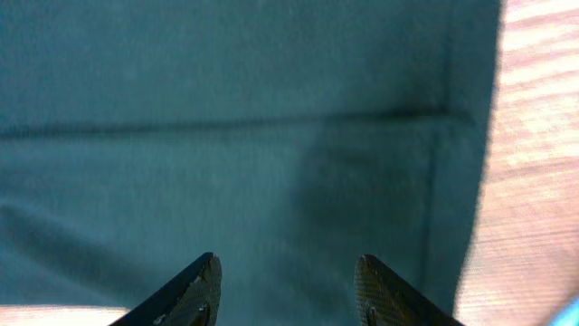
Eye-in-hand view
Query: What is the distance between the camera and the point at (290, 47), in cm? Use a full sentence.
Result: The point at (290, 47) appears at a camera distance of 15.7 cm.
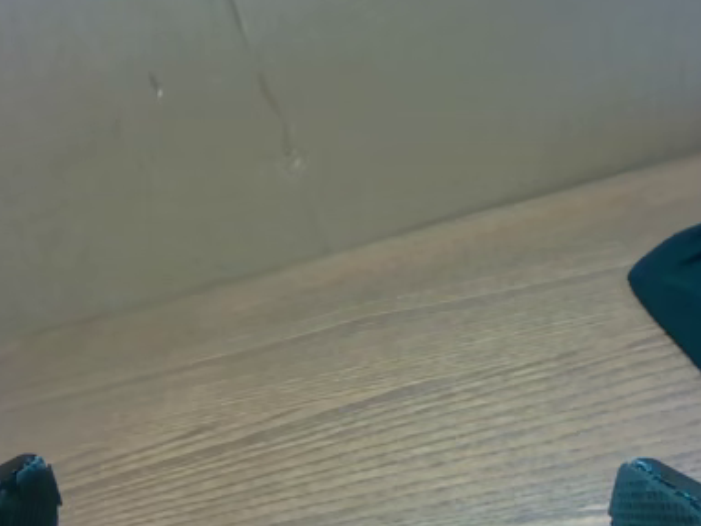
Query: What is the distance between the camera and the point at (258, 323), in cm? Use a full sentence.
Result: The point at (258, 323) appears at a camera distance of 56.3 cm.
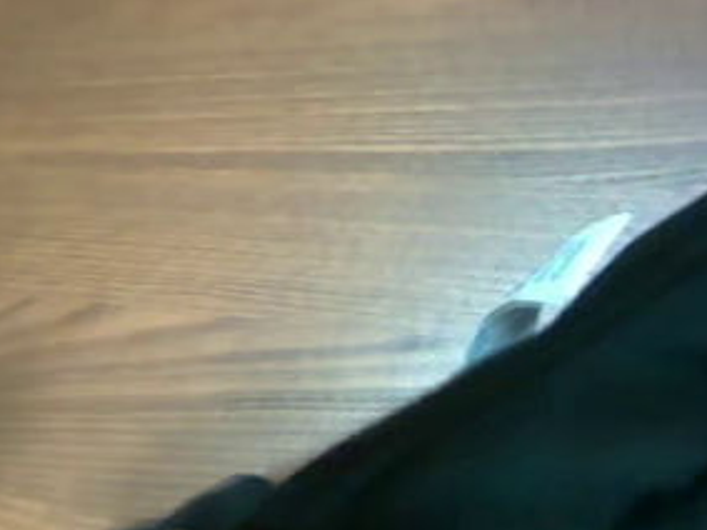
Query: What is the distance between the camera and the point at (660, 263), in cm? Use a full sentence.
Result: The point at (660, 263) appears at a camera distance of 39.2 cm.
